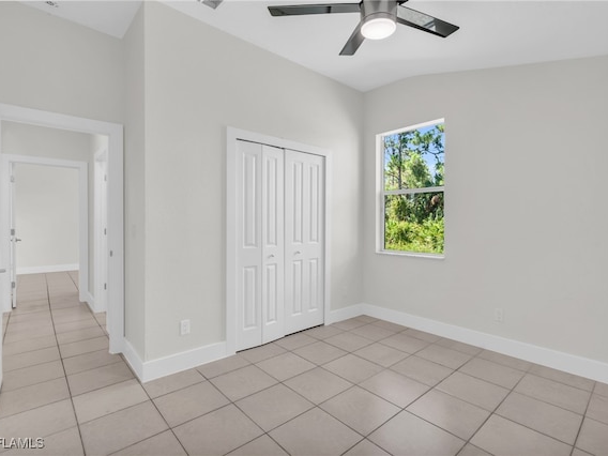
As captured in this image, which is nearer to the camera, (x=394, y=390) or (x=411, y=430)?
(x=411, y=430)

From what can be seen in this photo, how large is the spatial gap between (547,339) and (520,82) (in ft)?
7.71

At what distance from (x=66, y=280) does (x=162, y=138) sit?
19.5 feet

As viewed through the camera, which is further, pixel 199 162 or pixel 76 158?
pixel 76 158

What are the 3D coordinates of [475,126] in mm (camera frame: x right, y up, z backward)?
(1751, 1030, -3250)

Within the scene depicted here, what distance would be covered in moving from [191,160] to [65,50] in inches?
54.3

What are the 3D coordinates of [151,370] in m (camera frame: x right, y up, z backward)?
(-1.21, -1.14, -2.62)

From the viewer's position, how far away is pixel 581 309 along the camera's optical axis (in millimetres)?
2667

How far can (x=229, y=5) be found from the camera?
8.62 feet

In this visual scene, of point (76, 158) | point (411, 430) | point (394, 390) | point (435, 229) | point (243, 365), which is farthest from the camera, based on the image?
point (76, 158)

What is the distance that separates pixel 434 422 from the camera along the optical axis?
204 centimetres

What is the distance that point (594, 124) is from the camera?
8.49 feet

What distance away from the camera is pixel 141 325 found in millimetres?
2678

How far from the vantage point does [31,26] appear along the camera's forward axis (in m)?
2.64

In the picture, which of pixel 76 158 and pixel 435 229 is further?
pixel 76 158

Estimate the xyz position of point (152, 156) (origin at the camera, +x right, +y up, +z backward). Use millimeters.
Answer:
(-1214, 572, -2636)

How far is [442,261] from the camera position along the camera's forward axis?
3.54 meters

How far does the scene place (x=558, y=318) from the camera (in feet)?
9.13

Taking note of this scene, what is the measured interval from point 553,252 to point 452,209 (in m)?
0.99

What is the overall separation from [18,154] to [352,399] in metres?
5.36

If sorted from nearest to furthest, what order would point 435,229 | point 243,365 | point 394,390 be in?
point 394,390 < point 243,365 < point 435,229

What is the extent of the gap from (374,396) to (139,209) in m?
2.36

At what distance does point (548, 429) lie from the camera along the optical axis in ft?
6.43
